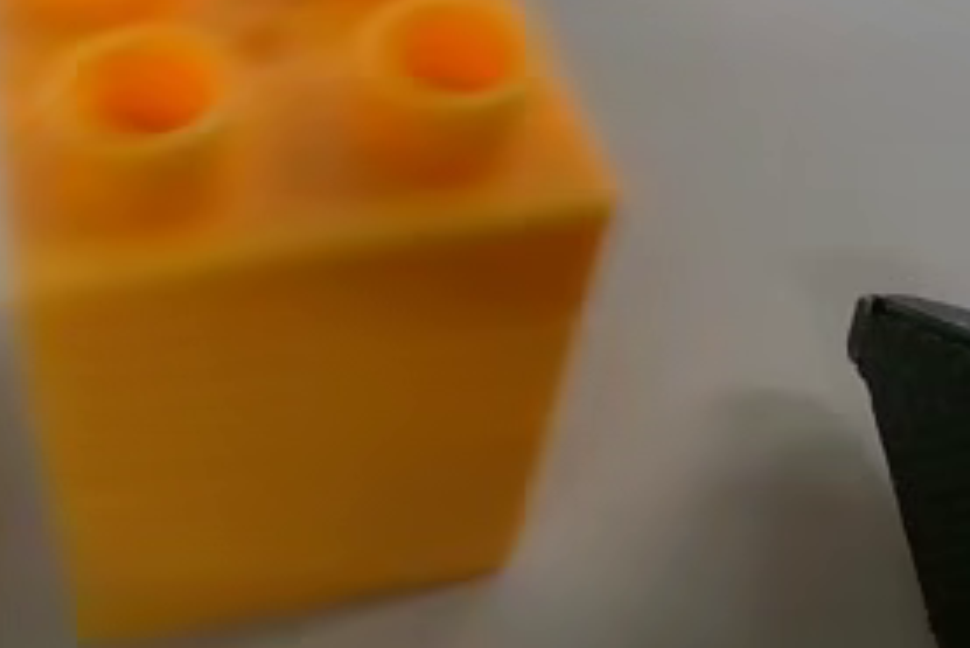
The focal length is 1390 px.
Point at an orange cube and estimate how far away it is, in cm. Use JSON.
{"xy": [306, 176], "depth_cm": 7.3}
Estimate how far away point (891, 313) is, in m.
0.093
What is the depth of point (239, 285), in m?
0.071
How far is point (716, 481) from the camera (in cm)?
10.1
